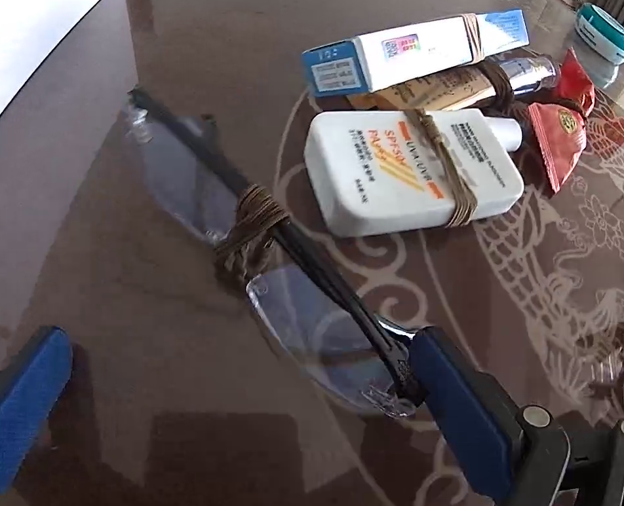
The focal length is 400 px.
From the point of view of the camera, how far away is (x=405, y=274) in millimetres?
139

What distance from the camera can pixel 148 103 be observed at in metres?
0.155

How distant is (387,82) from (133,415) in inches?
5.65

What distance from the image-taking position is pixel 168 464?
9.7cm

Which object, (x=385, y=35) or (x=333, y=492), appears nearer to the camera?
(x=333, y=492)

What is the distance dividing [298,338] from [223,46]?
0.492 feet

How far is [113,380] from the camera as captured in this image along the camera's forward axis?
10.4 cm

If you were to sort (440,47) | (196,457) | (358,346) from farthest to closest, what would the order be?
(440,47) > (358,346) > (196,457)

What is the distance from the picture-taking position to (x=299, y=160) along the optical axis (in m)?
0.154

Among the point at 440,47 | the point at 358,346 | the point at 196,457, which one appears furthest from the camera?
the point at 440,47

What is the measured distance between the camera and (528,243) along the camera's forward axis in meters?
0.157

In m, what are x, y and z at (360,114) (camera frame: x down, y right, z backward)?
(-0.052, 0.020, -0.148)

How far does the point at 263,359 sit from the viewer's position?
0.117m

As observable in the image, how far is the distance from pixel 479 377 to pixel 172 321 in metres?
0.088

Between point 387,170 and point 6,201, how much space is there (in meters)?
0.144

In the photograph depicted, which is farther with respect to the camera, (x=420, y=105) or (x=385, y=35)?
(x=420, y=105)

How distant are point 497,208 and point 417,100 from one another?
0.208 ft

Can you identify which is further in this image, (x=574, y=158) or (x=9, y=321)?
(x=574, y=158)

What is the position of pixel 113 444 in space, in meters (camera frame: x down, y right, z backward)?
(0.056, -0.053, -0.095)

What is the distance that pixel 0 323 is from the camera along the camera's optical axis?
0.101 meters

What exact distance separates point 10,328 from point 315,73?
0.507ft

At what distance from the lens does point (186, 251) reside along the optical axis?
0.128 metres

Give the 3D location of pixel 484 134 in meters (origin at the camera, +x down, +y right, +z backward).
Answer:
(-0.048, 0.076, -0.158)
